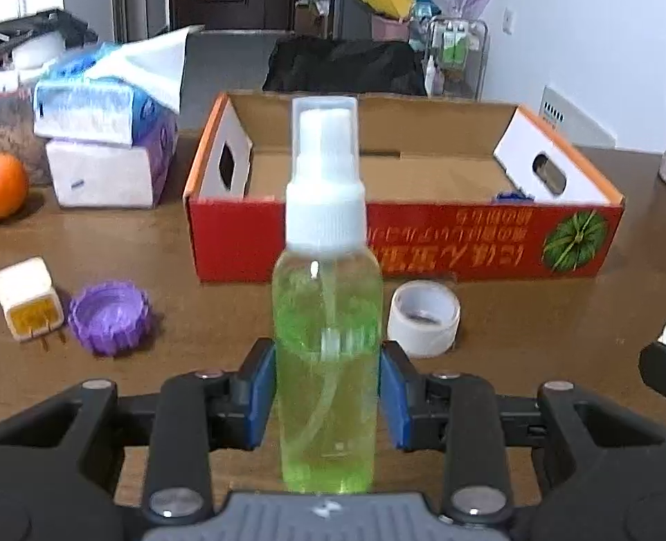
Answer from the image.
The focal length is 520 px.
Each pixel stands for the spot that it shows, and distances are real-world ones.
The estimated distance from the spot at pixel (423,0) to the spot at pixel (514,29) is 29.8 inches.
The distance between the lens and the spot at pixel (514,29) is 64.6 inches.
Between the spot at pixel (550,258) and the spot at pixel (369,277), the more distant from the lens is the spot at pixel (550,258).
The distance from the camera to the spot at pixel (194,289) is 14.3 inches.
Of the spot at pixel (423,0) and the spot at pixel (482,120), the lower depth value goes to the spot at pixel (482,120).
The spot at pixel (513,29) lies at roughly 65.2 inches from the camera.
